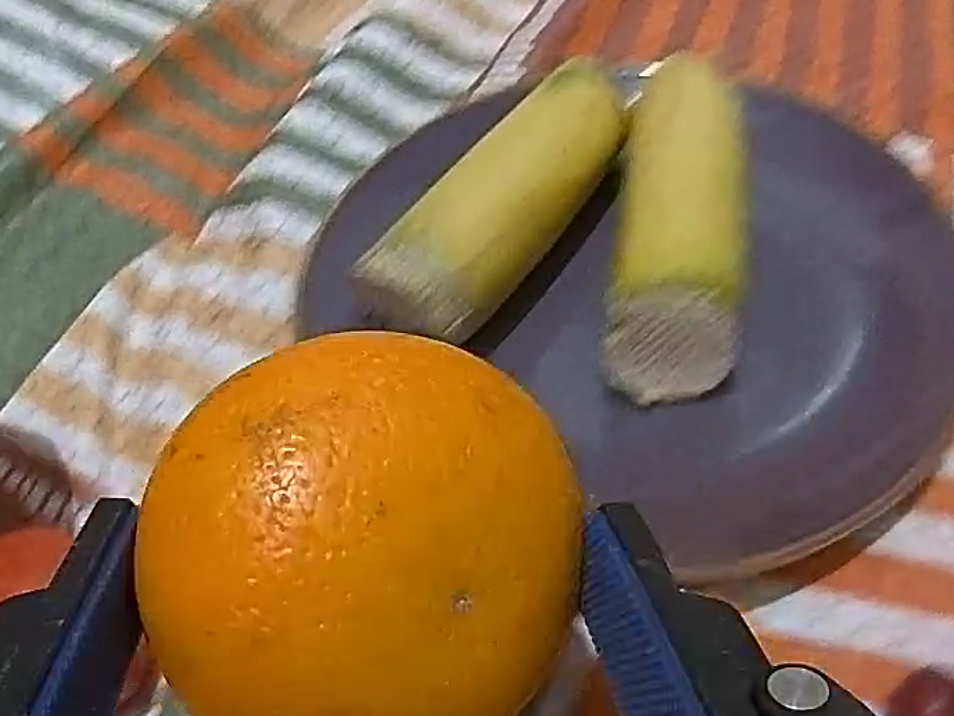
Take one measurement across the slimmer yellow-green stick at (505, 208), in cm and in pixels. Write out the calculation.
Physical size ≈ 3.5 cm
Edge pixels: (458, 161), (547, 249)
Apparent size = sqrt((547 - 458)^2 + (249 - 161)^2) = 125 px
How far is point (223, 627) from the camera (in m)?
0.095
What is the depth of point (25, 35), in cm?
39.2
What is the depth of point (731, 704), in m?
0.073
